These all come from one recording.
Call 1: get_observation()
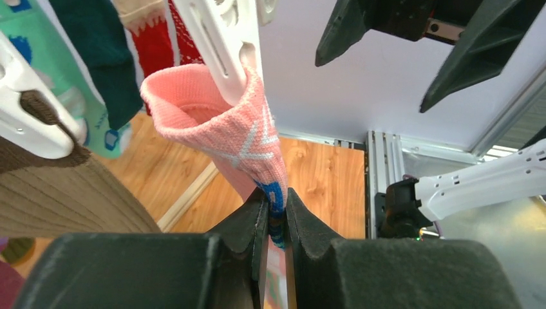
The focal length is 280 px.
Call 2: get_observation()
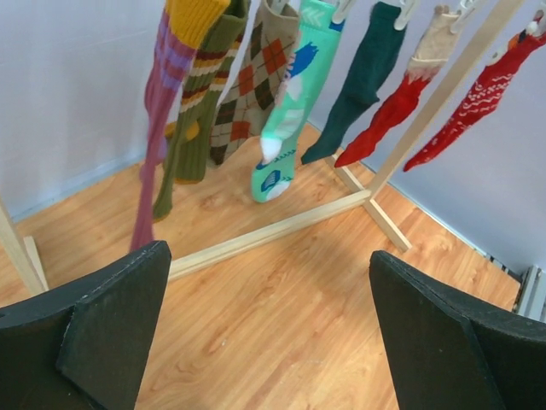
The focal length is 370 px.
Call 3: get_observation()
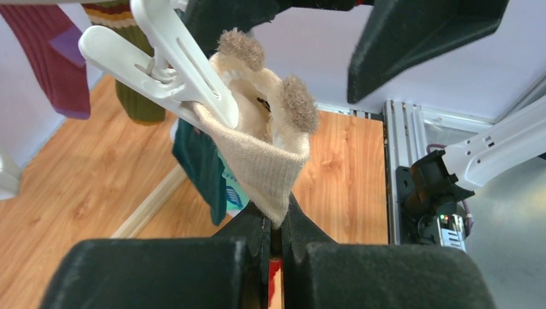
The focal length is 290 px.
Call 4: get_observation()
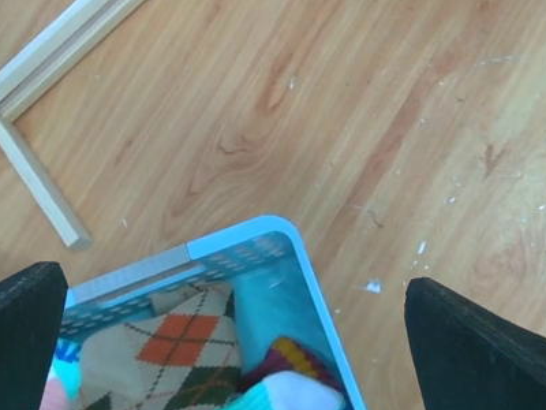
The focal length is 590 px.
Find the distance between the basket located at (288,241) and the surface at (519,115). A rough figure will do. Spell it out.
Eighteen centimetres
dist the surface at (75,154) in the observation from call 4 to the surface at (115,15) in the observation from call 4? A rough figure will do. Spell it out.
Twelve centimetres
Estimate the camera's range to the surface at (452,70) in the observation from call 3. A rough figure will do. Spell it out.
Sixty-four centimetres
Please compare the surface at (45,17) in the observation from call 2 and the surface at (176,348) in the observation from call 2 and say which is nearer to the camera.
The surface at (45,17) in the observation from call 2
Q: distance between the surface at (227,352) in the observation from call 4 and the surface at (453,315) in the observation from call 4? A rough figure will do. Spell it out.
Twenty-six centimetres
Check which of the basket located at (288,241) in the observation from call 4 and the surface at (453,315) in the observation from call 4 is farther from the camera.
The basket located at (288,241) in the observation from call 4
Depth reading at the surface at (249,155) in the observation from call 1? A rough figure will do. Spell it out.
Nine centimetres
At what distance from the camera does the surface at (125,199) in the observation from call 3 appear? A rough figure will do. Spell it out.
Fifty-three centimetres
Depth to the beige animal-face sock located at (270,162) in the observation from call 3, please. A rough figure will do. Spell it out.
Eight centimetres
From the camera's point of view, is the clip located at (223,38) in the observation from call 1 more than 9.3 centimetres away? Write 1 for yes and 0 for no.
0
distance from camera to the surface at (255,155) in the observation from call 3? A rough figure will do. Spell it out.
Eight centimetres
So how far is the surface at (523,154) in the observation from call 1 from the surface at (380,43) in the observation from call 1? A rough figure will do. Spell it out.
Thirty-six centimetres
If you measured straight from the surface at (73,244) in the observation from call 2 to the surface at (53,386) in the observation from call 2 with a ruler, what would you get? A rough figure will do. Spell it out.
Fifty-five centimetres
